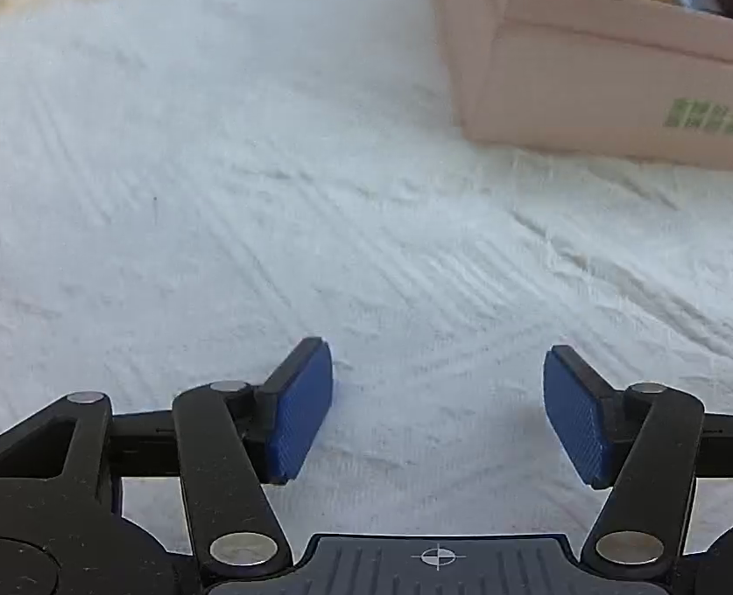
Q1. Distance from camera: which is greater, the pink cardboard box seen at 679,94 or the spot at pixel 663,353? Return JSON.
A1. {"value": "pink cardboard box seen at 679,94"}

Q2. Am I right that the spot at pixel 324,273 is closer to the camera than the spot at pixel 413,25, or not? Return JSON.
A2. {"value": true}

Q3. If I'm looking through this camera, how far away is the spot at pixel 436,70, in cm? Return JSON.
A3. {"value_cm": 27.1}

